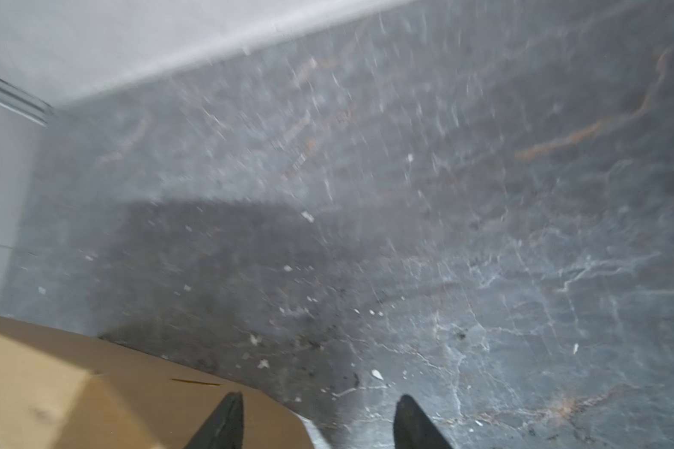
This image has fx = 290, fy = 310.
> Compared with the cardboard at (21, 373), is the marble at (437, 196) closer to the camera or farther from it?
Farther
> If the robot picked up the cardboard at (21, 373), which horizontal direction would it need to carry it to reach the marble at (437, 196)?
Right
> I need the image direction: is the cardboard at (21, 373) up or down from the marble at (437, 196) in this shot?
Down
